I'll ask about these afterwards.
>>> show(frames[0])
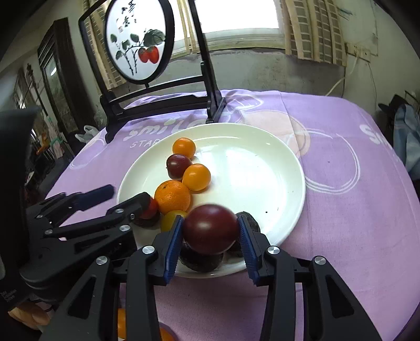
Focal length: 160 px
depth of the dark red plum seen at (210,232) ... 3.8 inches
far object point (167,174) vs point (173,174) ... Point (167,174)
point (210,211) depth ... 4.1 inches
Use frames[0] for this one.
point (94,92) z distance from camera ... 41.2 inches
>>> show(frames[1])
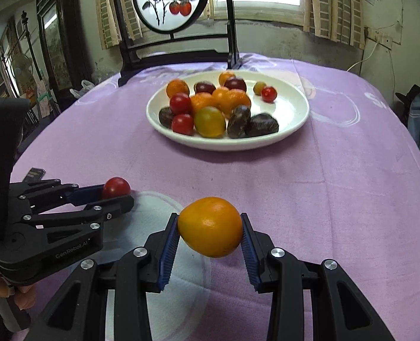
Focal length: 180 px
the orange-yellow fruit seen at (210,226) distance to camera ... 3.7 inches
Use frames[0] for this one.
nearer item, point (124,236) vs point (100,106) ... Point (124,236)
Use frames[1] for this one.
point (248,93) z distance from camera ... 12.4 inches
